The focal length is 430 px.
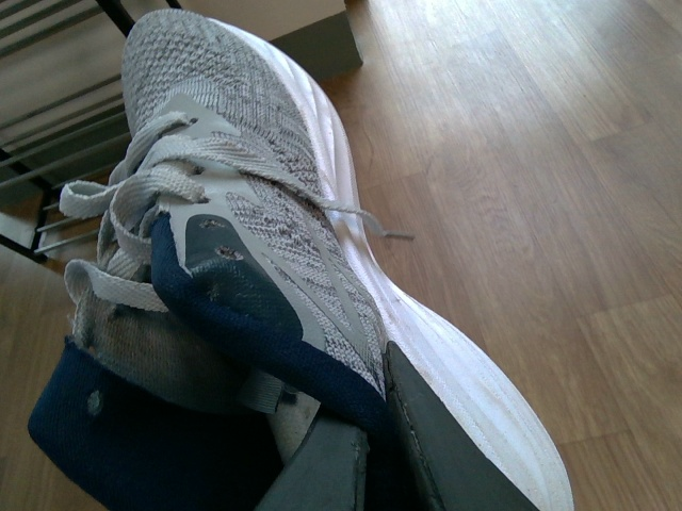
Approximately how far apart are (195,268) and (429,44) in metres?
0.915

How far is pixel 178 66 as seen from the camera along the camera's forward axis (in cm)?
15.5

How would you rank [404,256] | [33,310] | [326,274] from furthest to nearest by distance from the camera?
[33,310] > [404,256] > [326,274]

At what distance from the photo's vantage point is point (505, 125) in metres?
0.695

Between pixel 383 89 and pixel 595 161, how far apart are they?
0.400 meters

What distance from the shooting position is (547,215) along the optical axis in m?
0.605

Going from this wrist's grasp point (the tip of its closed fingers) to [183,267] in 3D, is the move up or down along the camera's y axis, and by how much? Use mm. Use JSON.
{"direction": "up", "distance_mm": 21}

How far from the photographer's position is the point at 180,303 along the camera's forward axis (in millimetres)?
75

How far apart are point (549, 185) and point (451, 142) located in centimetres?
17.3

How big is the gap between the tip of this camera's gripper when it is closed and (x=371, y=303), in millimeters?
14

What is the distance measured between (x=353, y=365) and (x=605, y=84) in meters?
0.797

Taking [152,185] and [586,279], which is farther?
[586,279]

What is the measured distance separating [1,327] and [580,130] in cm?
109.1

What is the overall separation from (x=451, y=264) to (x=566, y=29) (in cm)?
52.3

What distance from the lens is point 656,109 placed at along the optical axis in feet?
2.079

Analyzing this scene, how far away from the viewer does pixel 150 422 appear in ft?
0.358

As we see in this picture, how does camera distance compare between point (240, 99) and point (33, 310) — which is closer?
point (240, 99)

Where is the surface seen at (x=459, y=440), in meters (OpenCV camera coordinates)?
(0.019, 0.029, 0.067)

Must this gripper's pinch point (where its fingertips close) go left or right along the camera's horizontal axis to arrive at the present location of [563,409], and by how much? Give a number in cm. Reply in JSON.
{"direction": "right", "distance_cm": 25.4}

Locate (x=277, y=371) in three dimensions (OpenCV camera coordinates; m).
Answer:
(-0.011, 0.019, 0.072)

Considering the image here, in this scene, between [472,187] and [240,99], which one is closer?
[240,99]

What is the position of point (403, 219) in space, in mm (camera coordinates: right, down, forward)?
(97, -63, 663)

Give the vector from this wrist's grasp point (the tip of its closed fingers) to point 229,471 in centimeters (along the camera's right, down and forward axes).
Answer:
(-3.8, 3.4, 1.2)

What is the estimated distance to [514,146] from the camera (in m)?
0.672

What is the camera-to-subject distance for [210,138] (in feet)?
0.403

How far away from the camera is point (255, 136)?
13.5 centimetres

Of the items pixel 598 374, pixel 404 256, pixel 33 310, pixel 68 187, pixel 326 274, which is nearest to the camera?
pixel 326 274
